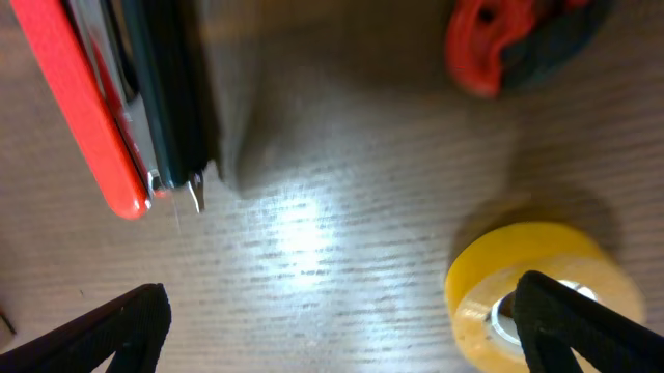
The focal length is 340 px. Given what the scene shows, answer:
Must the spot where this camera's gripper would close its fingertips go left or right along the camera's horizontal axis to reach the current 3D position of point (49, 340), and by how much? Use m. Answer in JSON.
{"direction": "left", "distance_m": 0.051}

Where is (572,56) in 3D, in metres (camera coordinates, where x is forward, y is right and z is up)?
(0.083, 0.061, 0.032)

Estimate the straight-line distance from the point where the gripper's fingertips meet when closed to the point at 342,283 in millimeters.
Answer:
40

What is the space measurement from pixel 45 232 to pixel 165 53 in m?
0.110

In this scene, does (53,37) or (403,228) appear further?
(403,228)

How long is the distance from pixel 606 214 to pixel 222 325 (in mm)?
156

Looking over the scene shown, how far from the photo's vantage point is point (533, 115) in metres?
0.099

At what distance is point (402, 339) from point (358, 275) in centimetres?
3.7

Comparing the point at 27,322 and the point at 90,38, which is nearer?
the point at 90,38

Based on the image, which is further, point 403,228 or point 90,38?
point 403,228

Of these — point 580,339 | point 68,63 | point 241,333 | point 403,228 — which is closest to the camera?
point 580,339

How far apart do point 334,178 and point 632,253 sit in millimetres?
103

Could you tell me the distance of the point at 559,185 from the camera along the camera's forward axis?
10.6cm

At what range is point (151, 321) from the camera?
0.086m

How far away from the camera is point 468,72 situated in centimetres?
8.9

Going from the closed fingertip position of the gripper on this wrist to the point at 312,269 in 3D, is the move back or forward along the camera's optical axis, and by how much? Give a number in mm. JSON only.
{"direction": "forward", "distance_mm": 38}

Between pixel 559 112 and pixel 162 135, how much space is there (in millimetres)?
116

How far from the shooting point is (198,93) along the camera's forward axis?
110 millimetres

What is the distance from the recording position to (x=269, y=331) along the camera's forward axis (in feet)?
0.493

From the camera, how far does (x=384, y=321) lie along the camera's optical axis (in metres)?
0.139

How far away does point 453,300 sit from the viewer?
0.372 ft

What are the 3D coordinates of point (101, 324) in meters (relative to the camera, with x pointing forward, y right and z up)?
(0.068, -0.047, -0.029)

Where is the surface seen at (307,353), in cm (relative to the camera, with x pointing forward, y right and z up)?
(15.3, -1.0, -7.7)

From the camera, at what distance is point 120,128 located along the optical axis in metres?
0.099

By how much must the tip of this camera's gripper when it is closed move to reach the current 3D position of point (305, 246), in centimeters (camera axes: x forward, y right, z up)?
(3.4, -0.9, 1.1)

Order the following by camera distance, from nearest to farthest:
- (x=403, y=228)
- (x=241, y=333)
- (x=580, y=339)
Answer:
(x=580, y=339)
(x=403, y=228)
(x=241, y=333)

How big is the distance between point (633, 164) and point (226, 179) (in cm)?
13.0
